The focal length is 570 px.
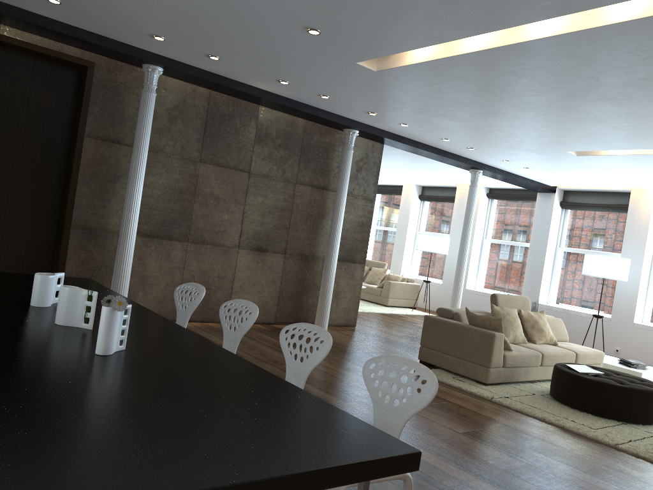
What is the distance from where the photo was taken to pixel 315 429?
1.70 meters

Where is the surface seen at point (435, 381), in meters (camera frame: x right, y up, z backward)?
(0.45, -0.56, -2.31)

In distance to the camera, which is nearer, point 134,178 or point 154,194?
point 134,178

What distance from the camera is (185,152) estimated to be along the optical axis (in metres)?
6.87

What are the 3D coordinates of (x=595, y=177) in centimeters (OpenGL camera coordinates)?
(450, 112, -945)

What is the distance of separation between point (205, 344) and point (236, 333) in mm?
877

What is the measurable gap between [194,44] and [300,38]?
1.27m

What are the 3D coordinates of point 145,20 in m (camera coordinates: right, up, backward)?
(-1.62, 2.02, -5.08)

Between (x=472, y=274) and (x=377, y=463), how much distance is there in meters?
11.7

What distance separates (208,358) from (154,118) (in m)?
4.89

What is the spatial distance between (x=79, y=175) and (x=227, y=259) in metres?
2.09

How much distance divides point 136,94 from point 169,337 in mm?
4562

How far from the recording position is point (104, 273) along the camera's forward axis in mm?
6420

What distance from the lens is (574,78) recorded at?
16.0ft

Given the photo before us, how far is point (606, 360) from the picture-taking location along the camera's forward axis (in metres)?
8.16

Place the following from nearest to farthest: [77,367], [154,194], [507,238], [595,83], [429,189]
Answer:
[77,367]
[595,83]
[154,194]
[507,238]
[429,189]

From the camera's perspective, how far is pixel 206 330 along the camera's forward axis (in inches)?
266

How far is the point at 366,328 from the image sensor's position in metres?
8.90

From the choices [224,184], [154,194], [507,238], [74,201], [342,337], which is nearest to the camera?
[74,201]

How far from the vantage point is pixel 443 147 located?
8832 millimetres

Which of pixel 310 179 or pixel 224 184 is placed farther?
pixel 310 179

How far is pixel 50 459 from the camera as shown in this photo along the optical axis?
4.09ft

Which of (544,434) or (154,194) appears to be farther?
(154,194)
